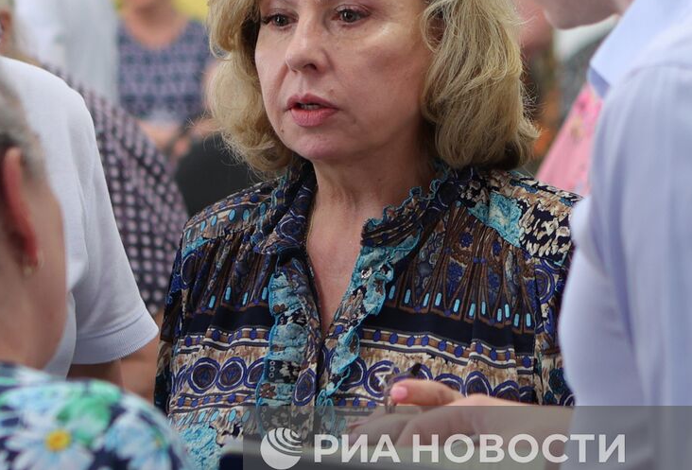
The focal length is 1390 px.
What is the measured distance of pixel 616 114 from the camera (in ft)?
4.22

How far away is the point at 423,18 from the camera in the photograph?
236 cm

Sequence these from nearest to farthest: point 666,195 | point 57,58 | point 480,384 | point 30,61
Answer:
point 666,195
point 480,384
point 30,61
point 57,58

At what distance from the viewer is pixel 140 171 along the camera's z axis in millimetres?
3026

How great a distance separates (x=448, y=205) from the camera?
7.54 ft

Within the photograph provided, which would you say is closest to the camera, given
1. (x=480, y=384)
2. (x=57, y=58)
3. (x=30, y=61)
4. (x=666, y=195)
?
(x=666, y=195)

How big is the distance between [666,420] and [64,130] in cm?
116

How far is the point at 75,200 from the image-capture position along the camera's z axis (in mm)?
2100

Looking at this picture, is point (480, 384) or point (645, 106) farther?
point (480, 384)

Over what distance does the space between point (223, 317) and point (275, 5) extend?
0.55 meters

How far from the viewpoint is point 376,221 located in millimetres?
2256

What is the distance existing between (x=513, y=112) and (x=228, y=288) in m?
0.57

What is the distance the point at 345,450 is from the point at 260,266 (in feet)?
2.51

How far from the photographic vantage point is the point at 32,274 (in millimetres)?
1384

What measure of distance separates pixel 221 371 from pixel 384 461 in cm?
72

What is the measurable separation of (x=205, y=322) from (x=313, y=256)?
0.21 metres

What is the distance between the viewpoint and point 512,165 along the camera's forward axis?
2400mm

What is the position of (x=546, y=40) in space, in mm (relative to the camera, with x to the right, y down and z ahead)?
(801, -779, 5582)

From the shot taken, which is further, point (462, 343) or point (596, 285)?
point (462, 343)

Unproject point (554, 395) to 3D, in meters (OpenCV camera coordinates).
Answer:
(0.30, 0.23, 2.08)

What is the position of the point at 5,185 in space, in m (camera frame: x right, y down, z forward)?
(-0.33, -0.05, 1.33)

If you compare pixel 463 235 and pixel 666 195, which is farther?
pixel 463 235

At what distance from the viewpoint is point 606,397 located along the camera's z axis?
56.3 inches
